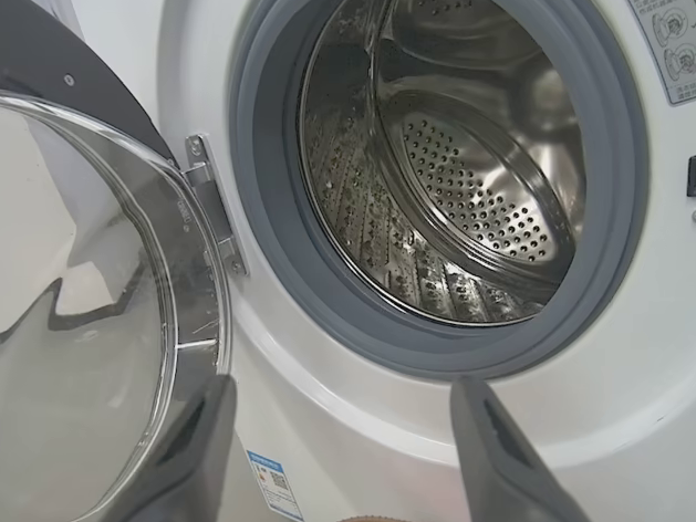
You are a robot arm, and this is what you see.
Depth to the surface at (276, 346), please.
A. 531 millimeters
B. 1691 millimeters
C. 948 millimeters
A
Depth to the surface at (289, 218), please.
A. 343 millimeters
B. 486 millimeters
B
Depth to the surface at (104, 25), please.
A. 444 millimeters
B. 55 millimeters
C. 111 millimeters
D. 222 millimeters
A
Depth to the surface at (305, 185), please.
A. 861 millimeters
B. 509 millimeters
B
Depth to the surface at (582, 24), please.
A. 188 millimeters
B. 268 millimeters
B
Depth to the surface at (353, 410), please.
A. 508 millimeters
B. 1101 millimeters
A
